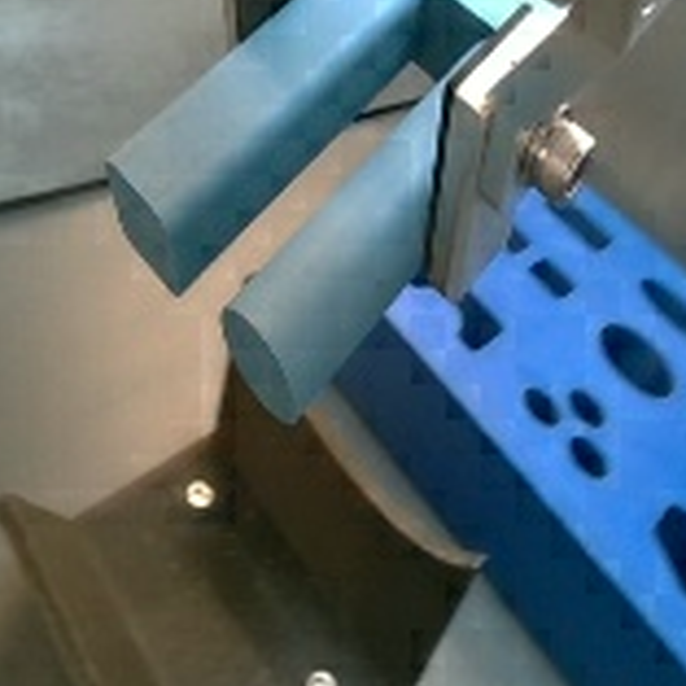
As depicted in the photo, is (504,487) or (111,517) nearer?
(111,517)

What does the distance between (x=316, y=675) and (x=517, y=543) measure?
10.2 centimetres

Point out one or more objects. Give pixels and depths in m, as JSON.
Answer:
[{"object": "dark notched fixture", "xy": [225, 609], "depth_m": 0.264}]

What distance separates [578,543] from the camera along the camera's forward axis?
0.282m

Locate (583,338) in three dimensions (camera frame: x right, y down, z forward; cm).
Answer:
(12.8, -0.2, 36.6)

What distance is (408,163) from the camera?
132 millimetres

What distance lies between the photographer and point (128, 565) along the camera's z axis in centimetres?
26.1

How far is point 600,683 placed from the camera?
0.290 metres

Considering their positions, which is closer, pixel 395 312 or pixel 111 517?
pixel 111 517

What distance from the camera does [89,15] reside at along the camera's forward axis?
0.389m

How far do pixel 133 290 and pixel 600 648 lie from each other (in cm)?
25.3

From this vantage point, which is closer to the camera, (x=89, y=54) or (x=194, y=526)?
(x=194, y=526)

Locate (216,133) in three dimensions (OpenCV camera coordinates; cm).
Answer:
(-2.5, -3.1, 13.3)

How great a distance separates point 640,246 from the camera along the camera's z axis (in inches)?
17.69

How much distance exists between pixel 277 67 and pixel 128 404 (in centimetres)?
20.2

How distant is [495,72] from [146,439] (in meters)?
0.239

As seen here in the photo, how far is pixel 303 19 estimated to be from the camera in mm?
147

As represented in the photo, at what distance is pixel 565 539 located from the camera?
0.285m
